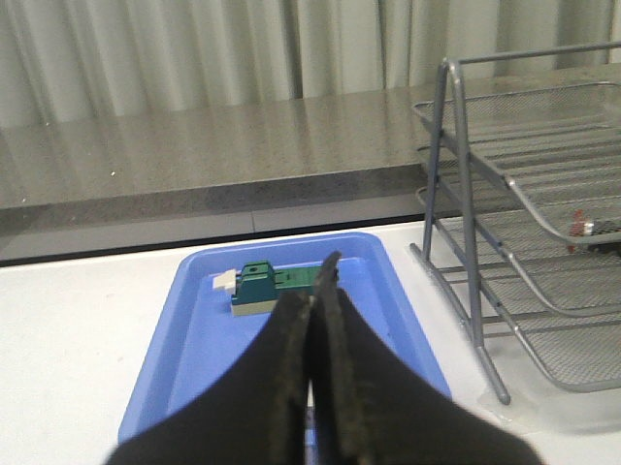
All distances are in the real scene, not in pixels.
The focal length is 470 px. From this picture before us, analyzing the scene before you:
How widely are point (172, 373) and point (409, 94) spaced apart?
2.918 feet

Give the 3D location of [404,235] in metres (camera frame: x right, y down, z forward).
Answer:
(0.136, 0.037, 0.694)

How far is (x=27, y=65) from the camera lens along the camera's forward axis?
1.154 metres

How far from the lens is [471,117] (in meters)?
0.610

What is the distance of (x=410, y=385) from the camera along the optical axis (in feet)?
0.249

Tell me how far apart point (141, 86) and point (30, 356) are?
0.839 meters

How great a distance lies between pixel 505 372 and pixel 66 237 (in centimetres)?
60.9

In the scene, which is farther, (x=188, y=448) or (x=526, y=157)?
(x=526, y=157)

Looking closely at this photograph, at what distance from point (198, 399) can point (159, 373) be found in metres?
0.409

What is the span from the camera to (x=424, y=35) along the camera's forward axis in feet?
3.884

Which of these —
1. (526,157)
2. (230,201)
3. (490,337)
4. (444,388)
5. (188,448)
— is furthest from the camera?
(230,201)

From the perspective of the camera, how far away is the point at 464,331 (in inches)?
19.45

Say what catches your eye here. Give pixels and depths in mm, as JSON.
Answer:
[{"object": "blue plastic tray", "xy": [184, 358], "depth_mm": 486}]

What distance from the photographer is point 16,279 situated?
678mm

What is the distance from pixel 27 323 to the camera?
0.578 m

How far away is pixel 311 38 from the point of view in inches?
45.97

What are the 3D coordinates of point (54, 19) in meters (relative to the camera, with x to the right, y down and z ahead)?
(-0.596, -0.445, 1.115)

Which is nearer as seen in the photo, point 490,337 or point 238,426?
point 238,426
